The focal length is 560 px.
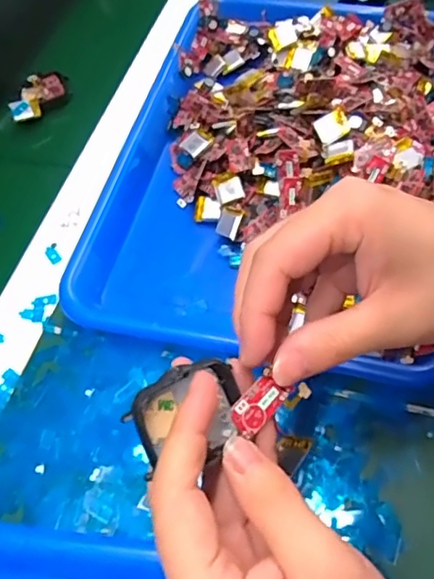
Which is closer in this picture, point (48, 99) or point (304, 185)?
point (304, 185)

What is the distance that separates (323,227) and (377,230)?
0.85 inches

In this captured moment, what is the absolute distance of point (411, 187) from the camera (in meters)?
0.345

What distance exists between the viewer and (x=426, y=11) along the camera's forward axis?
432mm

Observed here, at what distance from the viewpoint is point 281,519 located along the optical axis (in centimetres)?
20.3

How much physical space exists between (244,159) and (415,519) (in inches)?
9.63

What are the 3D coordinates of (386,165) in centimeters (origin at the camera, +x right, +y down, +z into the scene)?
(10.9, -7.9, 34.1)

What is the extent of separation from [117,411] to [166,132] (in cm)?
21.6

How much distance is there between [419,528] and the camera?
292 millimetres

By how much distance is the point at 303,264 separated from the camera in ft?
0.723

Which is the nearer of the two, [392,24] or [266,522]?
[266,522]

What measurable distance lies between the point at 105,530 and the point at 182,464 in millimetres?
147

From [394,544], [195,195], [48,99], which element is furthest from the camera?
[48,99]

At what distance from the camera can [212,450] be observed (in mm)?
224

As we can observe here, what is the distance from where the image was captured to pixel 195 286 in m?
0.379

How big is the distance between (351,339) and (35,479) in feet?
0.689

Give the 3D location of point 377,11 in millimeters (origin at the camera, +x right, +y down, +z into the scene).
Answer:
(138, -237, 451)

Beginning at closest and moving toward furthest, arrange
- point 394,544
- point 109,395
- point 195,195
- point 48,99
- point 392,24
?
point 394,544 < point 109,395 < point 195,195 < point 392,24 < point 48,99

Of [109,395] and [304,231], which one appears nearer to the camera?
[304,231]

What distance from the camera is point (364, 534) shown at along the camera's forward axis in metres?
0.295

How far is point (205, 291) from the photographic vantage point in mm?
376

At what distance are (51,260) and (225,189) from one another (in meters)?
0.134

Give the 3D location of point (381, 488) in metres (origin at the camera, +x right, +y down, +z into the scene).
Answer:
(0.092, 0.109, 0.304)
